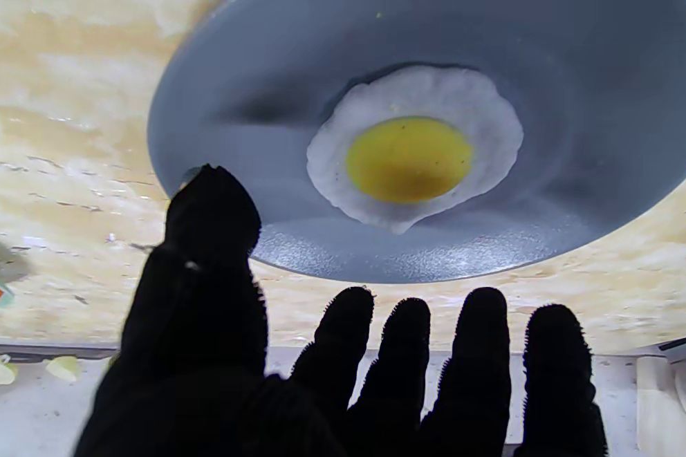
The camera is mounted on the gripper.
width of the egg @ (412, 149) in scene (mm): 75
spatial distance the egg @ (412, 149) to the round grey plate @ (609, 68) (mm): 59
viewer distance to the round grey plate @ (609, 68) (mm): 98
